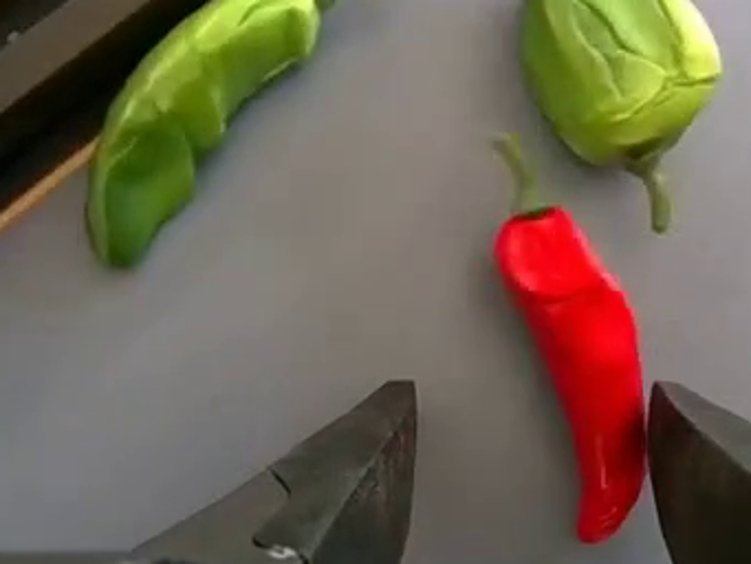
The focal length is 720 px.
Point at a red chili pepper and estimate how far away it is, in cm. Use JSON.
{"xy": [571, 364], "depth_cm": 10.9}
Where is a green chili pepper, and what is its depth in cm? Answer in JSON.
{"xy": [186, 100], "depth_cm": 10.0}
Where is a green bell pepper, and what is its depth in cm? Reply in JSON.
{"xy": [617, 49], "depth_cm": 11.0}
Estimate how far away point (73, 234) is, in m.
0.107
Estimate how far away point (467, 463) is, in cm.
11.3
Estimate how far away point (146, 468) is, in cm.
10.5
